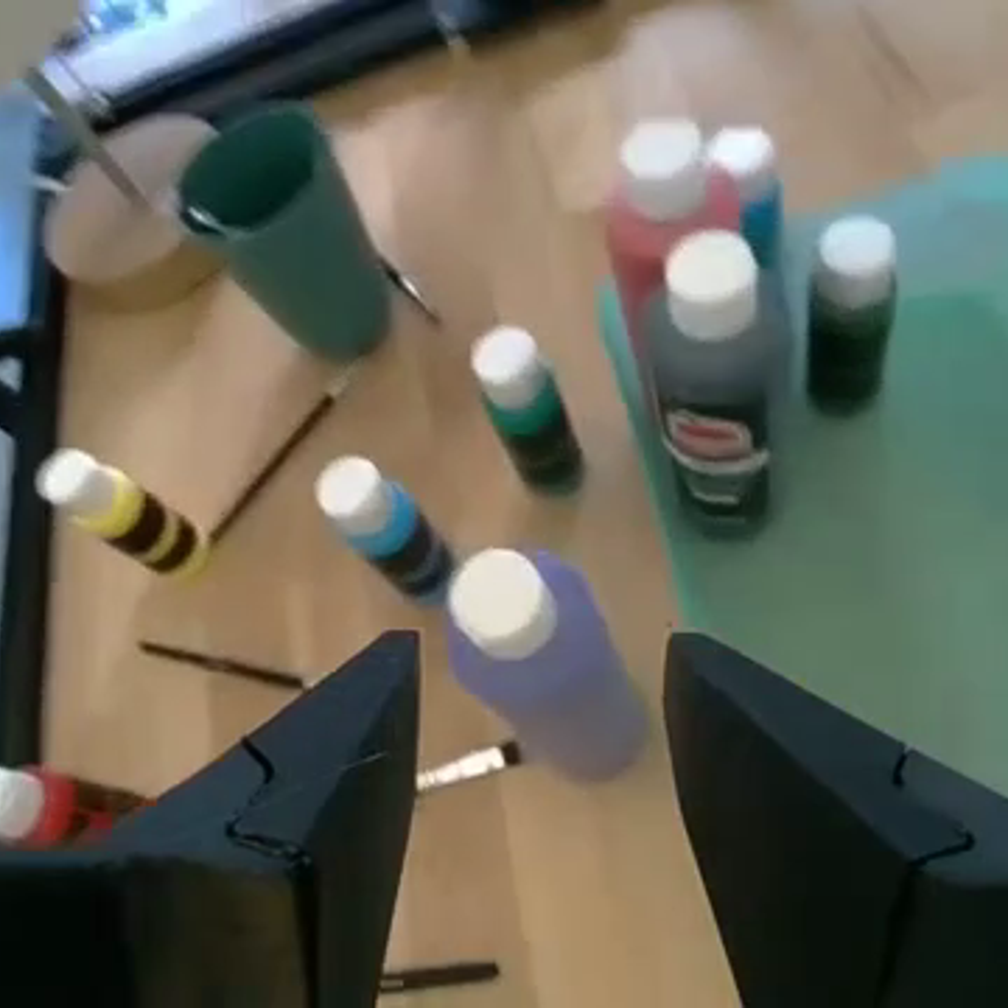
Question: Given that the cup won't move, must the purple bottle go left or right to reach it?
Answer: left

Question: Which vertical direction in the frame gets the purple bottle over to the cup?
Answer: up

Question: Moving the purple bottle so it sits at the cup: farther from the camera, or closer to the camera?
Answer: farther

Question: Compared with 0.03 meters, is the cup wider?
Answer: yes

